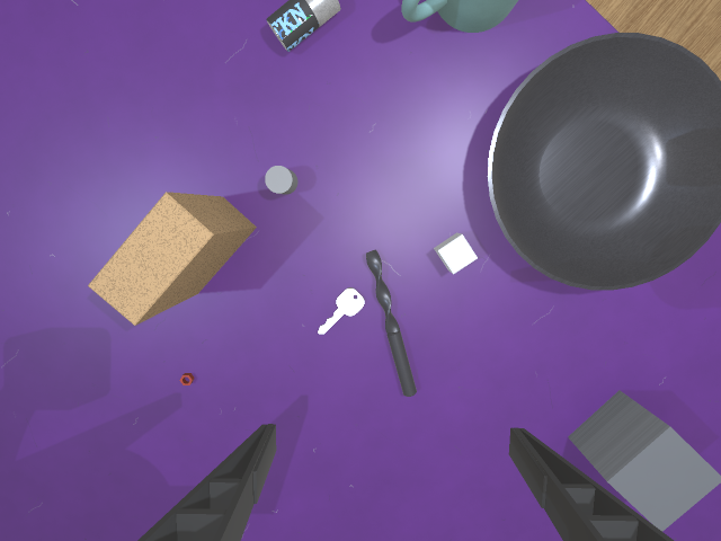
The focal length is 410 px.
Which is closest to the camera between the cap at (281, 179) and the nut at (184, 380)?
The cap is closer to the camera.
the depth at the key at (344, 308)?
The depth is 0.349 m.
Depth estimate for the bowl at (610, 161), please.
About 0.328 m from the camera.
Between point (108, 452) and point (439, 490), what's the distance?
Around 0.304 m.
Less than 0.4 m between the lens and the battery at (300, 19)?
Yes.
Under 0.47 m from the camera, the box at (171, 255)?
Yes.
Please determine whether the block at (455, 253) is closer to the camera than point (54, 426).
Yes.
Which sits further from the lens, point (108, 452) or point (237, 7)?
point (108, 452)
